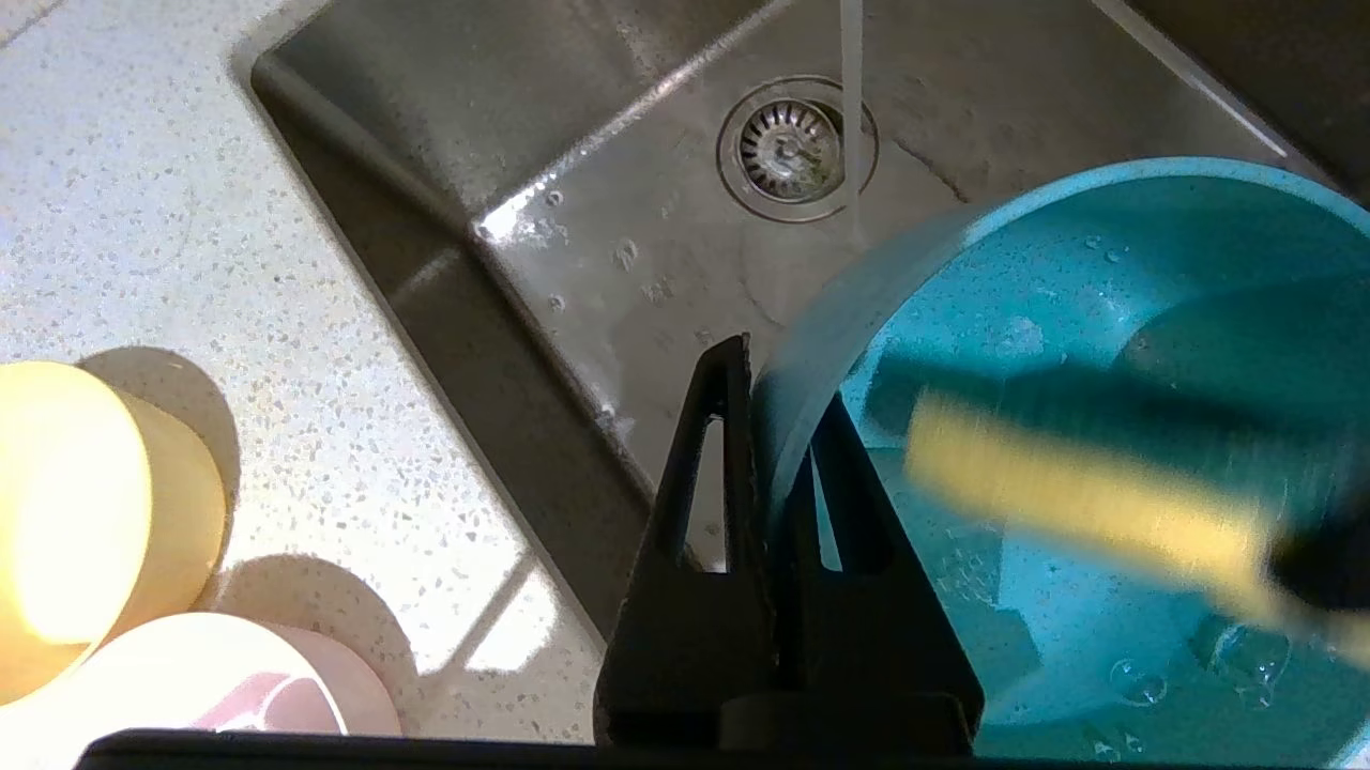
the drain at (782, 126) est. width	9 centimetres
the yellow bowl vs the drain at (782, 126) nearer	the yellow bowl
